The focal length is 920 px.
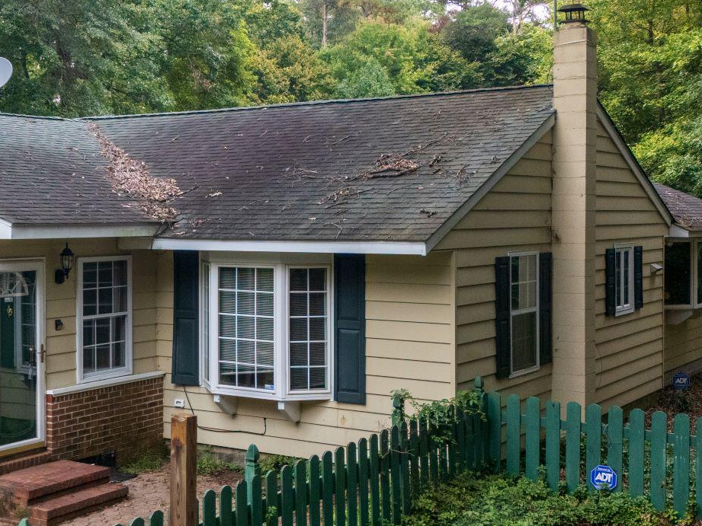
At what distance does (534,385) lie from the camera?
1133 cm

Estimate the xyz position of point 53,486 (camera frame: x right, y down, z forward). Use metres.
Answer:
(-2.85, 2.16, 8.56)

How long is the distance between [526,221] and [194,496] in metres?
6.72

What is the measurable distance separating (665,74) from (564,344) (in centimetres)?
1611

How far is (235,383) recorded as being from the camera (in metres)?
10.4

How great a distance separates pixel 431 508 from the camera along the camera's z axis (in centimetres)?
812

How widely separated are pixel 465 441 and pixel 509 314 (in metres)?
2.03

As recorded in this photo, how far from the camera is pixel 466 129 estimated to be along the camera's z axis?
450 inches

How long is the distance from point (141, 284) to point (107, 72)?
14.7m

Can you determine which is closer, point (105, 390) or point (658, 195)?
point (105, 390)

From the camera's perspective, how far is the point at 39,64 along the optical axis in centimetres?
2482

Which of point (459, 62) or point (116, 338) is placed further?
point (459, 62)

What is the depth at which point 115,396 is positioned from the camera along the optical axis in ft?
33.9

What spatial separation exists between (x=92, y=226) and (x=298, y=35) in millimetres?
25695

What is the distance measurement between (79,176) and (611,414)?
655 cm

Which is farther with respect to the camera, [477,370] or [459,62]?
[459,62]

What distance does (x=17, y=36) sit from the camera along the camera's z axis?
23.2 meters

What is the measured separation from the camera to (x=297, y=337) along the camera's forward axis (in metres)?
10.1

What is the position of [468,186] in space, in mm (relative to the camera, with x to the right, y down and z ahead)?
(1175, -790, 9786)

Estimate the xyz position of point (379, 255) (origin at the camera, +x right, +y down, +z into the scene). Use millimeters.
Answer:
(285, -84, 9986)

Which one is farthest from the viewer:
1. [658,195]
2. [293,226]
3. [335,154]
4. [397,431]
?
[658,195]

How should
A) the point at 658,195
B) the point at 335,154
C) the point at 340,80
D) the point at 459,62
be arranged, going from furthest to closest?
the point at 340,80 → the point at 459,62 → the point at 658,195 → the point at 335,154

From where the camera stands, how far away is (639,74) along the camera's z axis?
26046mm
